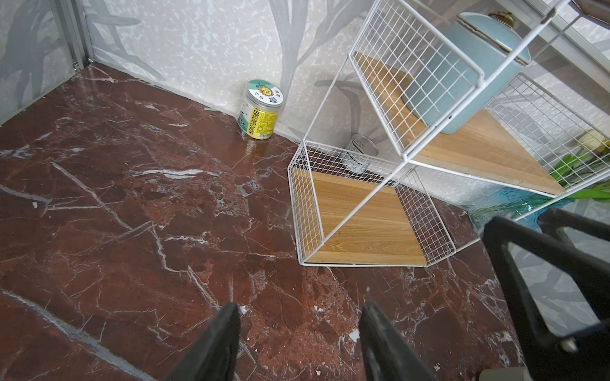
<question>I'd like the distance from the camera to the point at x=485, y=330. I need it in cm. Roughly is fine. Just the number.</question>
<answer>47</answer>
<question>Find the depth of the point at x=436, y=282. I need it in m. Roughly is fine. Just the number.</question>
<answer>0.49</answer>
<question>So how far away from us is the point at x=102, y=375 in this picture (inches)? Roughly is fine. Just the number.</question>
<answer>9</answer>
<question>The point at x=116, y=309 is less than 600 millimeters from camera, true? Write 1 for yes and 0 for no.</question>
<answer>1</answer>
